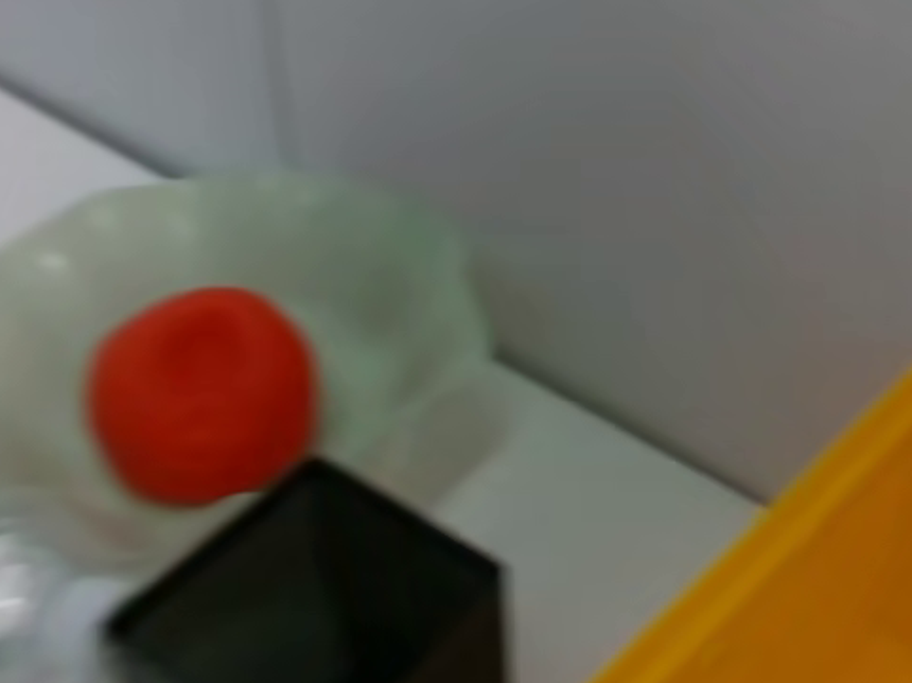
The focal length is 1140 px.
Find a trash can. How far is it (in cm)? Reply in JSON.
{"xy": [313, 668], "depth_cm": 35.4}
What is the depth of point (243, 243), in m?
0.52
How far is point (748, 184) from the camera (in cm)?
38.4
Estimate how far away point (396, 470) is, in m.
0.47
